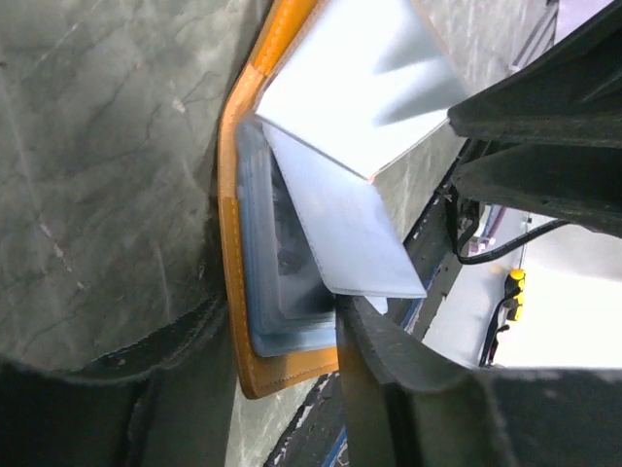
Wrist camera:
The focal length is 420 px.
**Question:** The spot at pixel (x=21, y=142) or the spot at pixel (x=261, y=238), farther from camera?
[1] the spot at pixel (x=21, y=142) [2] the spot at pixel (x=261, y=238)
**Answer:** [2]

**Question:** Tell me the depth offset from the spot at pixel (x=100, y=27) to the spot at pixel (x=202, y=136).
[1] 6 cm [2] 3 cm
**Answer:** [2]

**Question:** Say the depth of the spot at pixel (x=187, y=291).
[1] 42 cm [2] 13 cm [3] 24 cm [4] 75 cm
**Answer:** [2]

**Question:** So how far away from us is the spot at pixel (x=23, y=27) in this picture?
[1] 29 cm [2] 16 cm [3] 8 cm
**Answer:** [3]

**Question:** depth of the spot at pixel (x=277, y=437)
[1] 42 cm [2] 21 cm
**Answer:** [2]

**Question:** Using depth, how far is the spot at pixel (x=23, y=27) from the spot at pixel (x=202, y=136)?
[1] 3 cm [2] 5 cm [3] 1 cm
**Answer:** [2]

